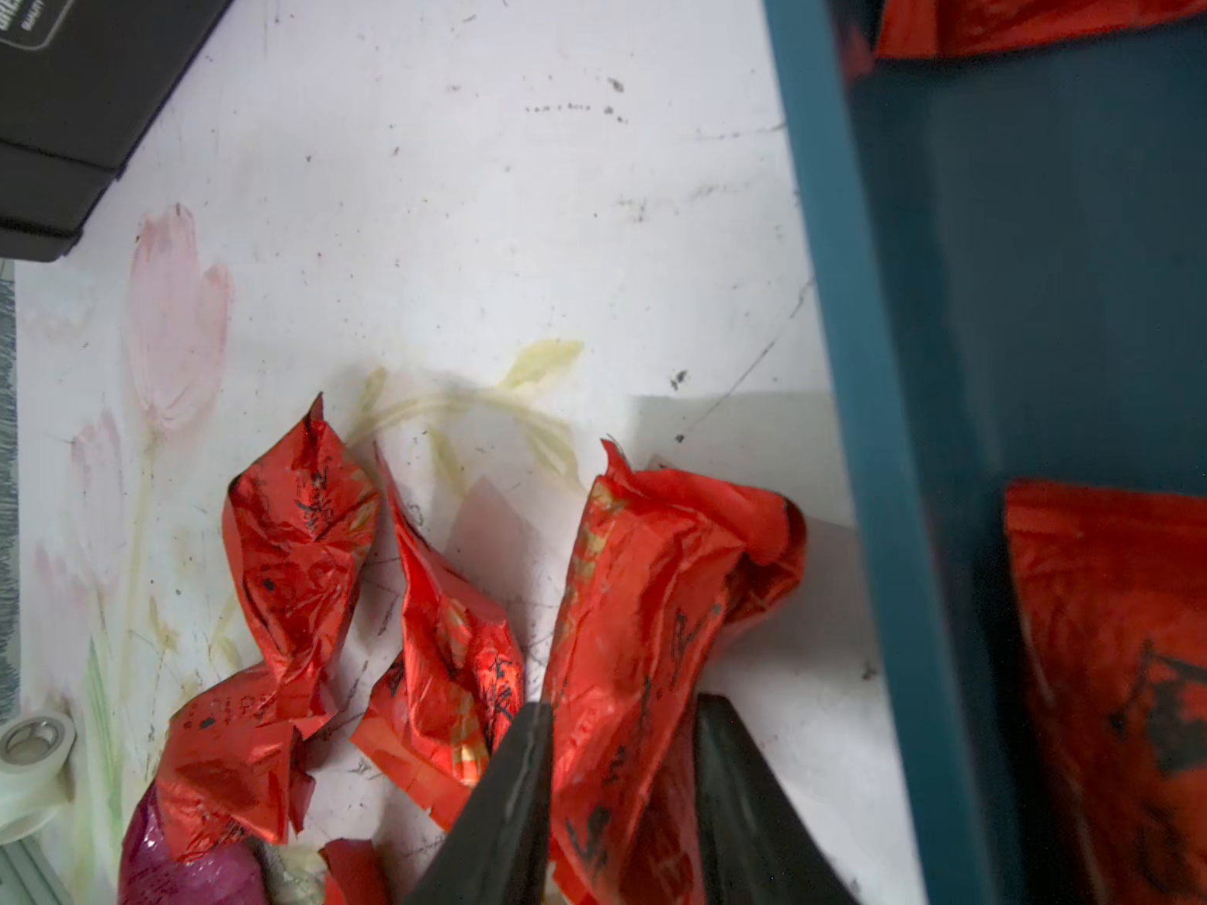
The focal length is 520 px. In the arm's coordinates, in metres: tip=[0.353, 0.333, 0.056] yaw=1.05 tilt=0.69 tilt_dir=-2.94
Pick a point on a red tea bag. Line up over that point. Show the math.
Red tea bag: pixel (655, 604)
Going straight down, the gripper lands at: (621, 730)
Offset right in the image ≈ 0.006 m
Offset up in the image ≈ 0.020 m
Image right, in the arm's axes = (cos(yaw), sin(yaw)) = (cos(1.05), sin(1.05)) = (0.498, 0.867)
Image up, in the arm's axes = (-sin(yaw), cos(yaw)) = (-0.867, 0.498)
Move = offset right · image right + offset up · image up = 0.006 · (0.498, 0.867) + 0.020 · (-0.867, 0.498) = (-0.014, 0.015) m
Target = tip + move = (0.353, 0.333) + (-0.014, 0.015) = (0.339, 0.348) m
Distance to move = √((-0.014)² + 0.015²) = 0.021 m
Lined up before the move (within 0.02 m)? 0.021 ≥ 0.02, so no
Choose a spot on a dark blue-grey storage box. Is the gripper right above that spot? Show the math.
Dark blue-grey storage box: pixel (1090, 256)
Going straight down, the gripper lands at: (621, 730)
Offset right in the image ≈ 0.073 m
Offset up in the image ≈ 0.079 m
Image right, in the arm's axes = (cos(yaw), sin(yaw)) = (cos(1.05), sin(1.05)) = (0.498, 0.867)
Image up, in the arm's axes = (-sin(yaw), cos(yaw)) = (-0.867, 0.498)
Move = offset right · image right + offset up · image up = 0.073 · (0.498, 0.867) + 0.079 · (-0.867, 0.498) = (-0.032, 0.103) m
Target = tip + move = (0.353, 0.333) + (-0.032, 0.103) = (0.321, 0.436) m
Distance to move = √((-0.032)² + 0.103²) = 0.108 m
Lined up (within 0.02 m)? 0.108 ≥ 0.02, so no
